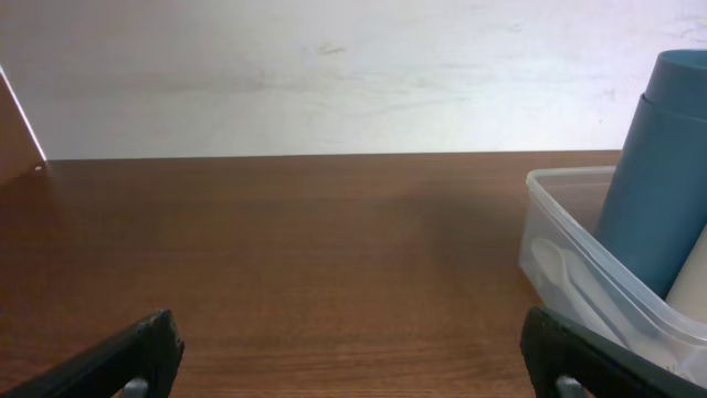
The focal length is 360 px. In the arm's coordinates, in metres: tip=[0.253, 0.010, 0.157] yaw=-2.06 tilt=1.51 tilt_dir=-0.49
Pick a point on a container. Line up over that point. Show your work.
Container: at (586, 283)
Spot straight below the gripper: below the picture
Offset right in the picture ≈ 0.168 m
Offset up in the picture ≈ 0.129 m
Picture right, in the arm's axes = (cos(yaw), sin(yaw)) = (cos(-2.06), sin(-2.06)) = (-0.470, -0.883)
Picture up, in the arm's axes = (-sin(yaw), cos(yaw)) = (0.883, -0.470)
Move = offset right × picture right + offset up × picture up = 0.168 × (-0.470, -0.883) + 0.129 × (0.883, -0.470) = (0.035, -0.209) m
Goal = tip + move = (0.253, 0.010) + (0.035, -0.209) = (0.288, -0.199) m
Length of the move = √(0.035² + (-0.209)²) = 0.212 m
Lined up before the move (within 0.02 m)? 0.212 ≥ 0.02, so no
